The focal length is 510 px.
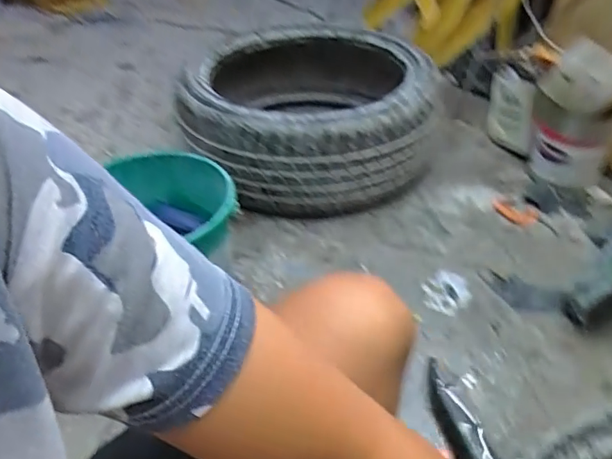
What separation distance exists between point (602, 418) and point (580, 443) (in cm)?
4.3

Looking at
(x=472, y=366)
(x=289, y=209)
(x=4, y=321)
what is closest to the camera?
(x=4, y=321)

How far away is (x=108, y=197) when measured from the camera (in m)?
0.204

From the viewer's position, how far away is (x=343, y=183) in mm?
1109

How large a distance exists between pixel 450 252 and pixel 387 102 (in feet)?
1.113

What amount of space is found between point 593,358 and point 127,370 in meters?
0.897

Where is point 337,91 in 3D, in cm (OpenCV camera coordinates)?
(10.0, -43.3, 159.7)

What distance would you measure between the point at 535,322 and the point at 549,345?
53mm

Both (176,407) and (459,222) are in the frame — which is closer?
(176,407)

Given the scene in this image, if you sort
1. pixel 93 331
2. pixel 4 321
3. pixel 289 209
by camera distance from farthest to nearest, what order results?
pixel 289 209 > pixel 93 331 > pixel 4 321

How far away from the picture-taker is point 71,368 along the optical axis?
0.197 metres

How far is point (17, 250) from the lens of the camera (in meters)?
0.172

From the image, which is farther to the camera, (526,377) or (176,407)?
(526,377)

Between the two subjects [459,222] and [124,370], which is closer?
[124,370]

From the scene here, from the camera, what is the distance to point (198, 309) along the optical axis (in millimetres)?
214

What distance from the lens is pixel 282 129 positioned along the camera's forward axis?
3.399 feet

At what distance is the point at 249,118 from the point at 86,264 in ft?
2.936

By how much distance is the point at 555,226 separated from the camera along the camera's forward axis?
1191mm

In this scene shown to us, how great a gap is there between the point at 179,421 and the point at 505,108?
1.354m

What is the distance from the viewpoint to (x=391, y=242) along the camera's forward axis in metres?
1.114

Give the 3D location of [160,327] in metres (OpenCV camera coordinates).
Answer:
(-0.058, 0.039, 0.203)

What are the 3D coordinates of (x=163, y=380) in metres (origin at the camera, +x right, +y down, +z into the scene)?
(-0.057, 0.061, 0.204)

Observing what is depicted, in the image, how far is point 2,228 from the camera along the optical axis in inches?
6.67
